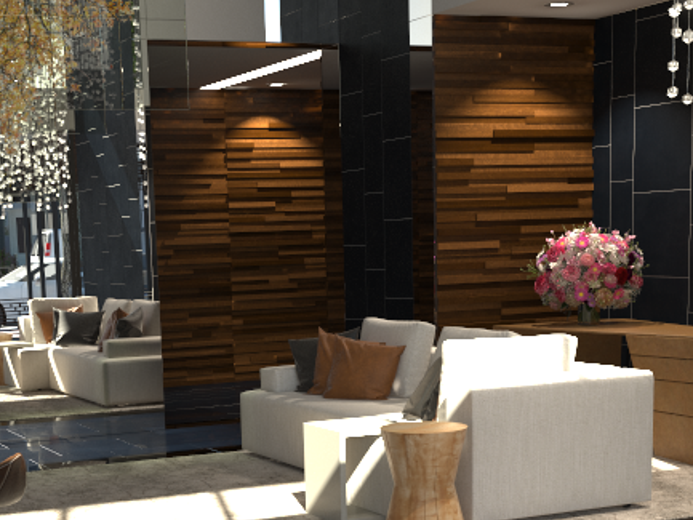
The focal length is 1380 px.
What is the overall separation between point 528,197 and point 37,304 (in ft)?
11.6

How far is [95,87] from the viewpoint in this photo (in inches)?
355

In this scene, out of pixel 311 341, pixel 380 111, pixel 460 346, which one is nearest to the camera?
pixel 460 346

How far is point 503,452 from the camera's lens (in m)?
6.40

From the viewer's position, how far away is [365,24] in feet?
34.3

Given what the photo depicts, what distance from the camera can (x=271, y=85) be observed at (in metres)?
13.5

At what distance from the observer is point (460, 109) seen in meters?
9.71

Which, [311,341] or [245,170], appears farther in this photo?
[245,170]

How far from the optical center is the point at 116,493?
7.52 meters

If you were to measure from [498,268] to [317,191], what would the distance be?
14.4ft

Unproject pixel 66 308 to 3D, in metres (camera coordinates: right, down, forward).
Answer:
(-2.01, 0.34, 9.86)

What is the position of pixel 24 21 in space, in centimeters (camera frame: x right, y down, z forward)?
(-200, -146, 882)

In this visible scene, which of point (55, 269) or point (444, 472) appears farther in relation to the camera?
point (55, 269)

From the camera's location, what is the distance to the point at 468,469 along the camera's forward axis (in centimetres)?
636

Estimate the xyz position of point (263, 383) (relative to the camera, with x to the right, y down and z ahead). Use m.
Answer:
(-0.53, 0.78, 8.72)

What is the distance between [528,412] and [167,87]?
12.8ft

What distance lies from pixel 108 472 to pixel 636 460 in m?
3.23

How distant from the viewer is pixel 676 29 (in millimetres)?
5227

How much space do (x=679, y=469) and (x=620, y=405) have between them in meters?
1.40

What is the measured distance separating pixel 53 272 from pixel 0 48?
68.7 inches

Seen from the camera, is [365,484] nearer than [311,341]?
Yes

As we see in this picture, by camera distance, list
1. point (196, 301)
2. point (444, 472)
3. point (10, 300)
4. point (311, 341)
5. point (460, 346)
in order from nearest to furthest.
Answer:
point (444, 472), point (460, 346), point (311, 341), point (10, 300), point (196, 301)

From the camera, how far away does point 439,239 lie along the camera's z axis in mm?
9667
